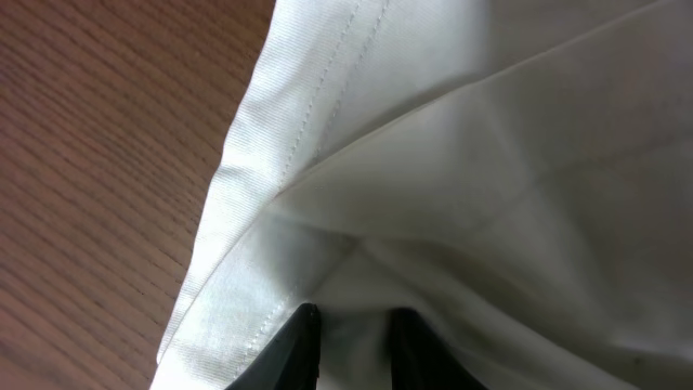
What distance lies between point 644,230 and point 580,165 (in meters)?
0.022

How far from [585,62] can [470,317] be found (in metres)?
0.067

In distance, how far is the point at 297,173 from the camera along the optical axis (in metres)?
0.092

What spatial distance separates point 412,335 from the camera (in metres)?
0.074

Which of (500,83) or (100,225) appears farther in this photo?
(100,225)

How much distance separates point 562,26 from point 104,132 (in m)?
0.121

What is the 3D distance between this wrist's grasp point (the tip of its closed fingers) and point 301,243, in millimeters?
24

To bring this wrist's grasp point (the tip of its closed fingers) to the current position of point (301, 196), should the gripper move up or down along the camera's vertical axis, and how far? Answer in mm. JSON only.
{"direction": "up", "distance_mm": 33}

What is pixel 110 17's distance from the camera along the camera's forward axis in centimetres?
9.2

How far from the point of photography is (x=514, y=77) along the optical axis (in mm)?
81

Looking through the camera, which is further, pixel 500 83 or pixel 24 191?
pixel 24 191

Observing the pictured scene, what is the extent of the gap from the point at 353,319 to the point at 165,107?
0.253 ft

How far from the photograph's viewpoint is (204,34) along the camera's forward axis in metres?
0.089

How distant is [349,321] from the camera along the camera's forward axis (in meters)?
0.096

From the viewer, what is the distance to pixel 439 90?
8.4 cm

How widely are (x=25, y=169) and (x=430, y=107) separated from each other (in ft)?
0.395

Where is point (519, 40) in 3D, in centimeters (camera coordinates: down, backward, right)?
(-3.5, -8.0, 3.9)

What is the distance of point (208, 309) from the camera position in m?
0.105

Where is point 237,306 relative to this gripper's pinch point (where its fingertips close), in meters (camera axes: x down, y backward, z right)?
(-0.001, -0.007, -0.032)

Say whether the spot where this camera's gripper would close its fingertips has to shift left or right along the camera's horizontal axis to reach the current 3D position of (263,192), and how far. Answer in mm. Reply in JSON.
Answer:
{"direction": "left", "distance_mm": 22}

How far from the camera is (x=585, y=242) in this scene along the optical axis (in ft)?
0.282

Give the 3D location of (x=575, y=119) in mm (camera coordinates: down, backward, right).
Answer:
(-18, -81, 53)

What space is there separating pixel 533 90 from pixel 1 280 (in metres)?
0.170

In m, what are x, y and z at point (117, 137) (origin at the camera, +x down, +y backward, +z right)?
(-0.017, -0.099, -0.066)

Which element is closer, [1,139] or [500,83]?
[500,83]
